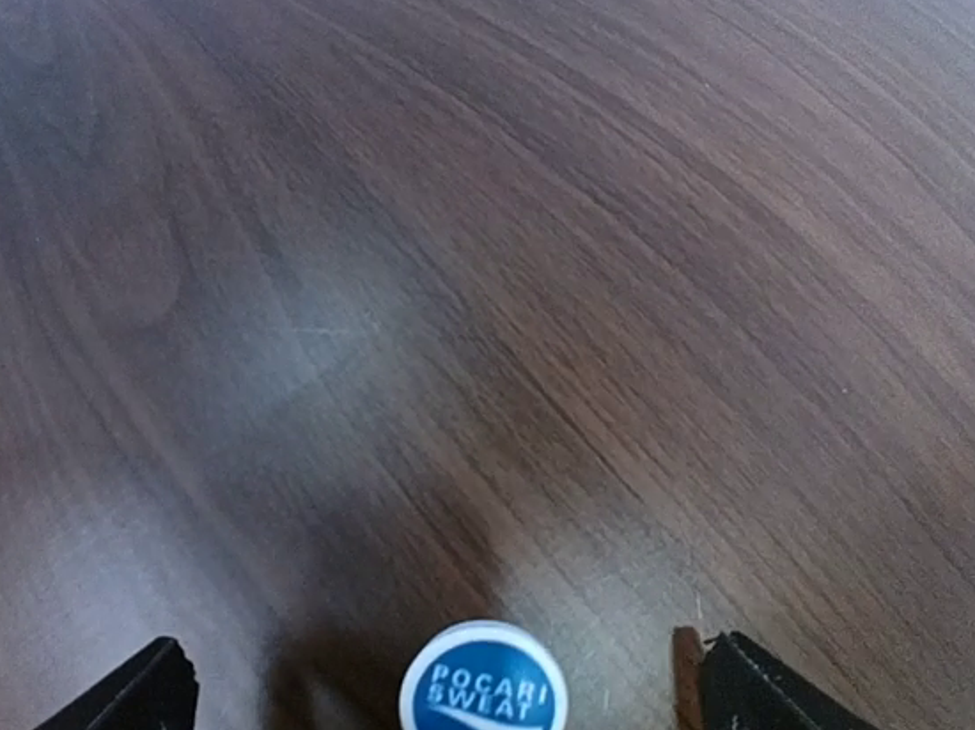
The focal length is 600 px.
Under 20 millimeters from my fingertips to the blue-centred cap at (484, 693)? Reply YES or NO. YES
